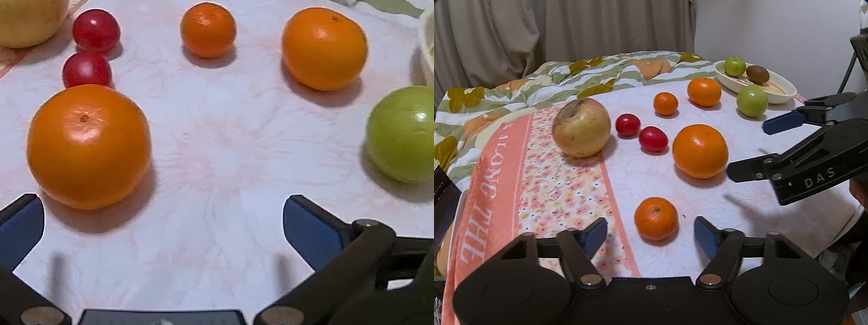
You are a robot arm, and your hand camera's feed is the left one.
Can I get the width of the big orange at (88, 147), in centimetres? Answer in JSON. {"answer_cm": 5.5}
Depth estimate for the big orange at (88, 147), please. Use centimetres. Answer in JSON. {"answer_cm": 16.5}
